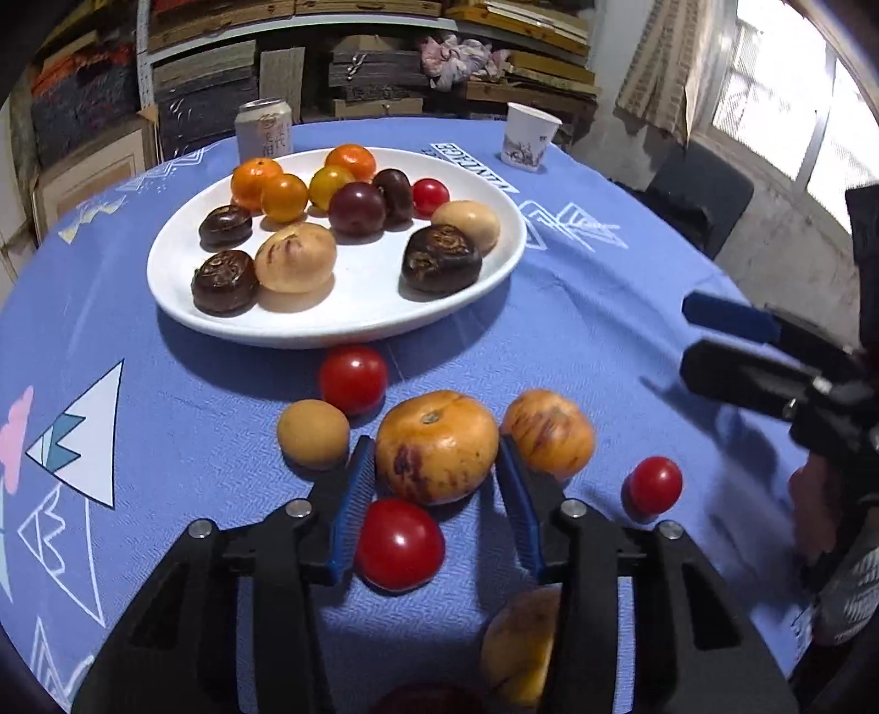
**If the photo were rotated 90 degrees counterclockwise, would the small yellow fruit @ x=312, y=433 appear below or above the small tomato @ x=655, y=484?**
below

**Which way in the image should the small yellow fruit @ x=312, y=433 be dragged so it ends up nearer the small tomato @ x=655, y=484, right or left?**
right

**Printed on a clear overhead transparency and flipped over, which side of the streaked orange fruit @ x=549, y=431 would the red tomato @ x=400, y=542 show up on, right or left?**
right

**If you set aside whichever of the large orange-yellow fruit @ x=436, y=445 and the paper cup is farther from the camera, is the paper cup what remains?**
no

